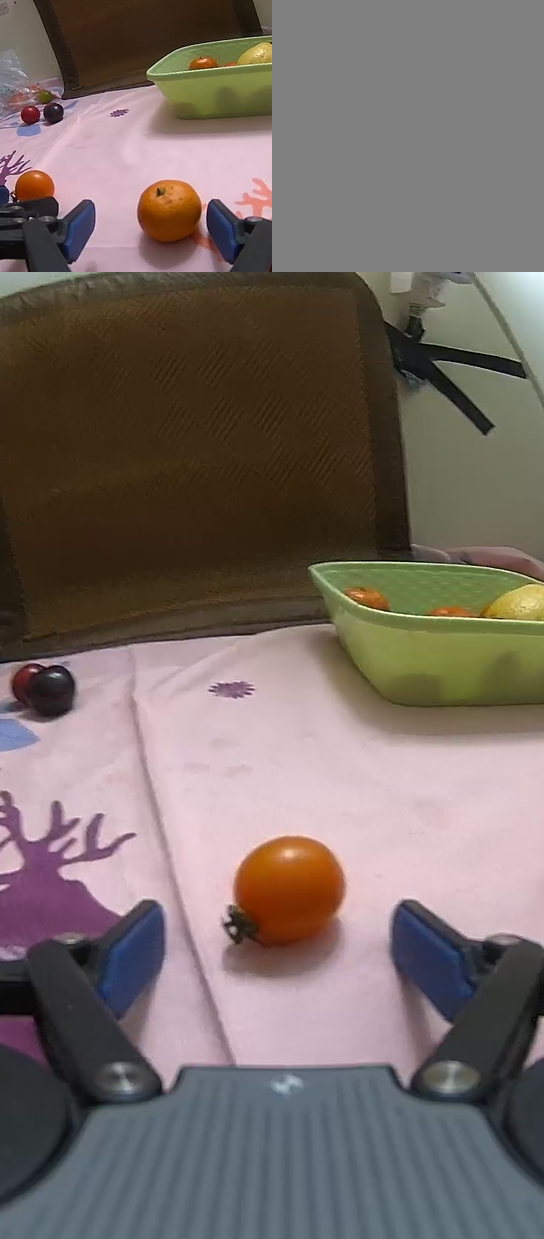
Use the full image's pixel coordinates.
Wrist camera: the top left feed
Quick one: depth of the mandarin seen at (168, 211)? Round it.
Depth: 15 centimetres.
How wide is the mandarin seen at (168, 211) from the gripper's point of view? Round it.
Just about 4 centimetres.
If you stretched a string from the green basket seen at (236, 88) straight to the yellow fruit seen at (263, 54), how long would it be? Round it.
About 4 centimetres, straight-line.
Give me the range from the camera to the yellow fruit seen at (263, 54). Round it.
Around 25 centimetres.
